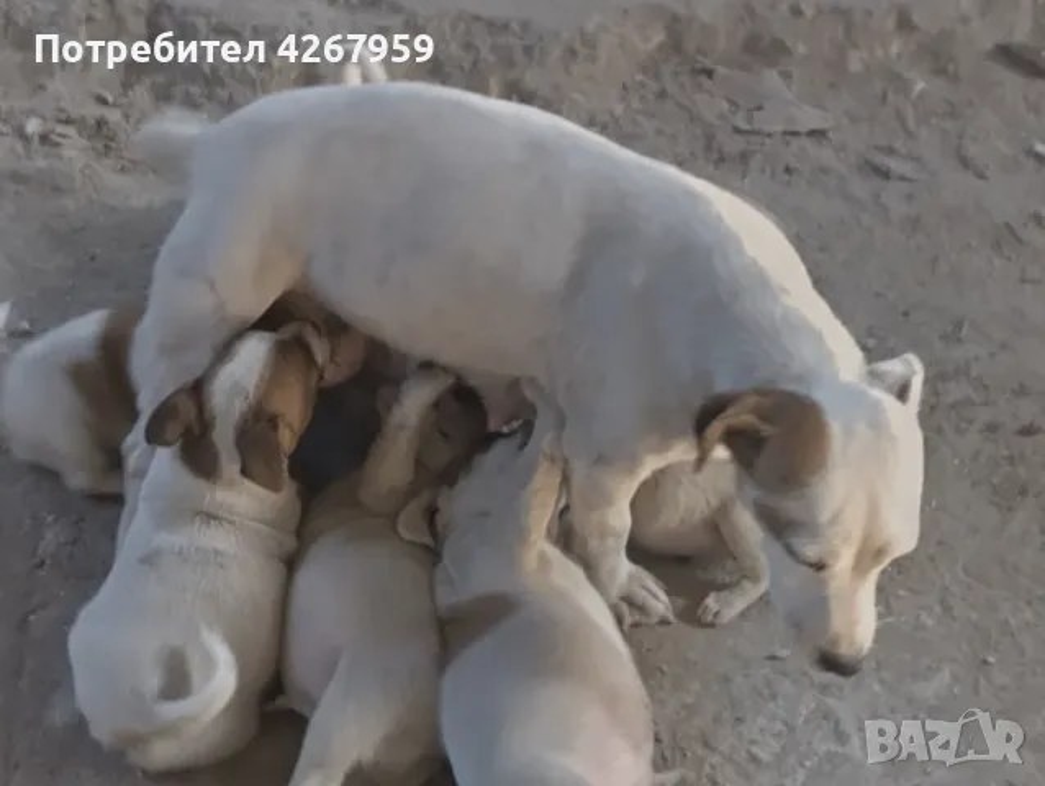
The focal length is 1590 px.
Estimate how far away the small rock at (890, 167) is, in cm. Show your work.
Edges: (864, 154), (924, 177)
Physical span ~ 11.8 cm
Apparent span = sqrt((924 - 864)**2 + (177 - 154)**2) = 64 px
Depth = focal length * physical span / apparent span = 1590 * 11.8 / 64 = 293.2 cm
